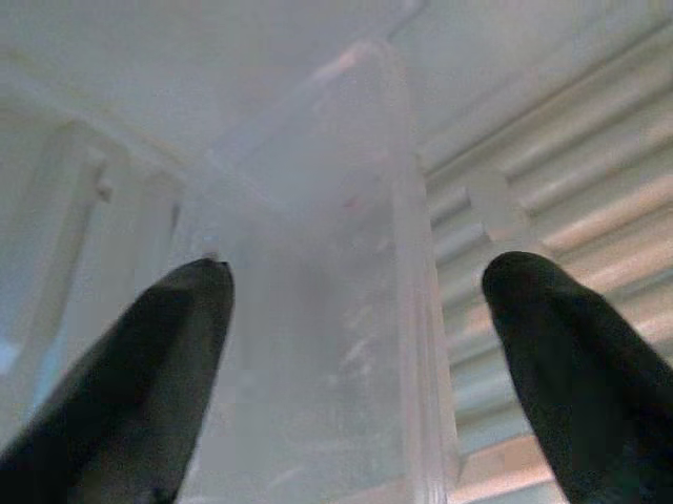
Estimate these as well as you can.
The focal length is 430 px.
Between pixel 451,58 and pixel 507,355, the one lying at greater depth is pixel 451,58.
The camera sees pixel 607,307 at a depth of 71 millimetres.
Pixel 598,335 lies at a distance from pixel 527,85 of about 247 millimetres.
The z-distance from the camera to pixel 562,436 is 72 millimetres.
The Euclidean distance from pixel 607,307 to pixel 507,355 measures 24 millimetres.
